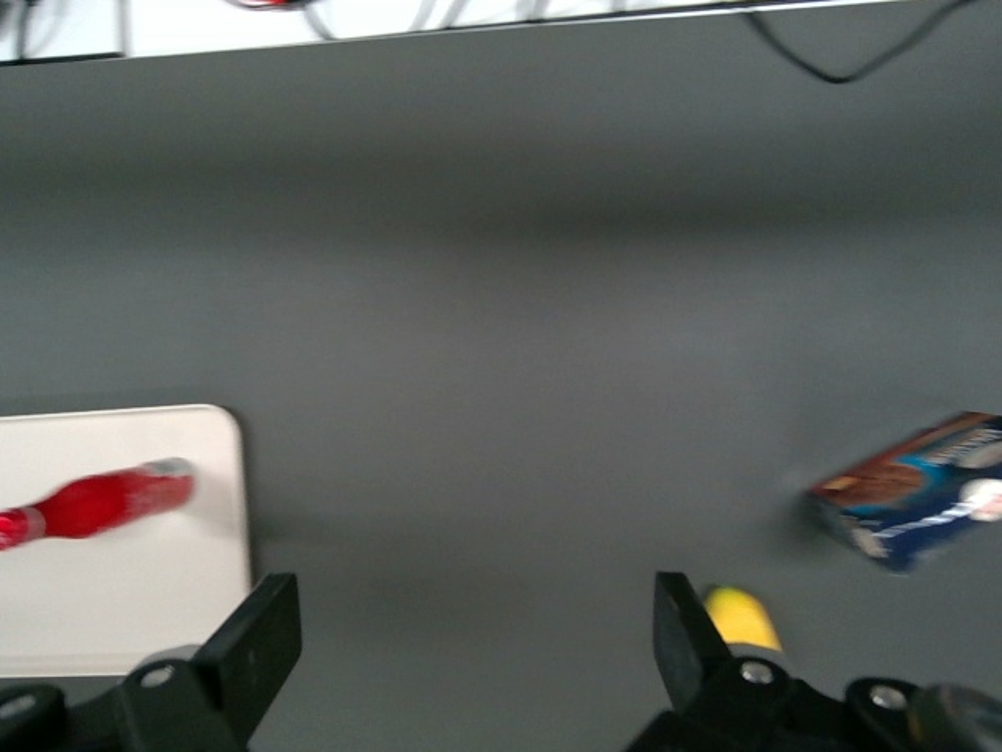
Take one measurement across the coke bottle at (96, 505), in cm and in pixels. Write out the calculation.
Real size ≈ 4.6 cm
Opposite edges: (89, 477), (104, 531)
Apparent size = √((104 − 89)² + (531 − 477)²) = 56 px
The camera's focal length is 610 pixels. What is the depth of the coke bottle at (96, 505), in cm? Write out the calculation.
Distance = focal length × real size / apparent size = 610 × 4.6 / 56 = 50.1 cm
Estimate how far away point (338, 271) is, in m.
0.587
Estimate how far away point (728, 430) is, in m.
0.553
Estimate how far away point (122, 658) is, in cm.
60.9
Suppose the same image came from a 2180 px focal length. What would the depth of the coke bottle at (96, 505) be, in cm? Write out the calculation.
Distance = focal length × real size / apparent size = 2180 × 4.6 / 56 = 179.1 cm
